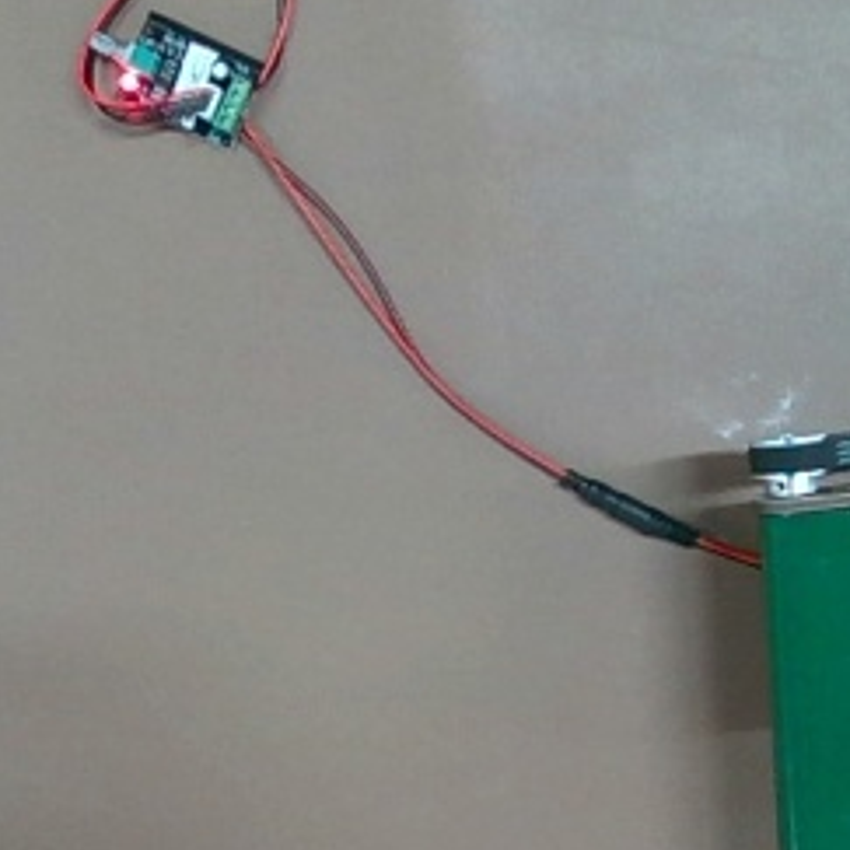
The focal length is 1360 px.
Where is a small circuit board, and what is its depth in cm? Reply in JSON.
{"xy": [187, 64], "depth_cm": 52.3}
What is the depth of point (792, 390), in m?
0.548
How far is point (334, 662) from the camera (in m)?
0.576
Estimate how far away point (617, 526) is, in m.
0.561
